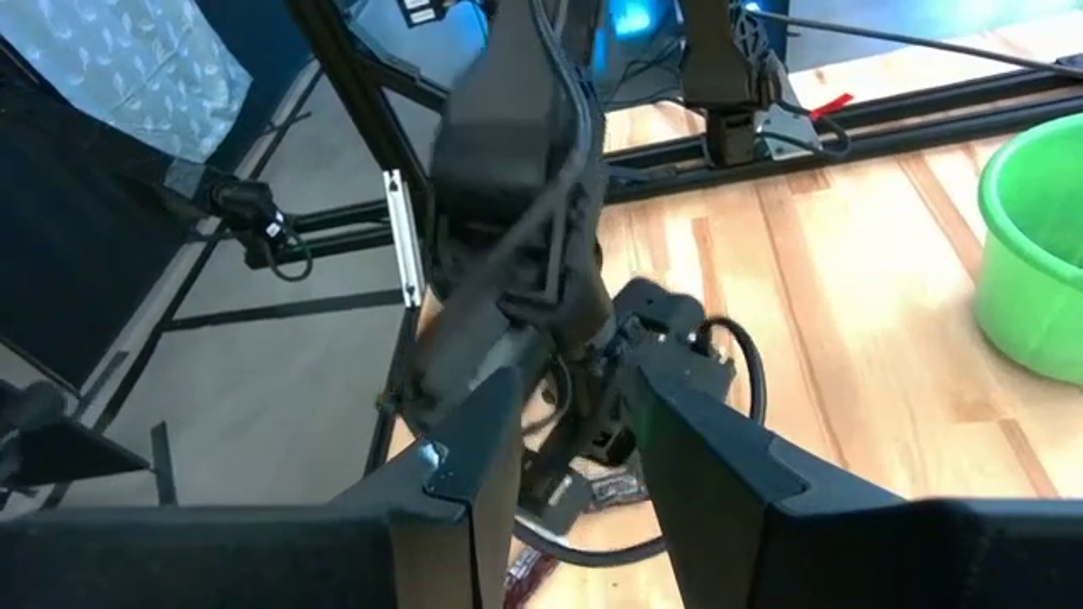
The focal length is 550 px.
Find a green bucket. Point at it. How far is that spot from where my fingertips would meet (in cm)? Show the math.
Where the fingertips would meet: at (593, 395), depth ≈ 10.9 cm
Green bucket: at (1028, 305), depth ≈ 34.9 cm
Forward = object depth - fingertip depth = 34.9 - 10.9 = 24.0 cm
Right of the fingertips ≈ 30.3 cm
Down from the fingertips ≈ -1.6 cm
Total distance = sqrt(forward^2 + right^2 + down^2) = sqrt(24.0^2 + 30.3^2 + (-1.6)^2) = 38.7 cm
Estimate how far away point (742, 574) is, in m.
0.064
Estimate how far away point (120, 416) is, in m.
1.915
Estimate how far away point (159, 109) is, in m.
2.244
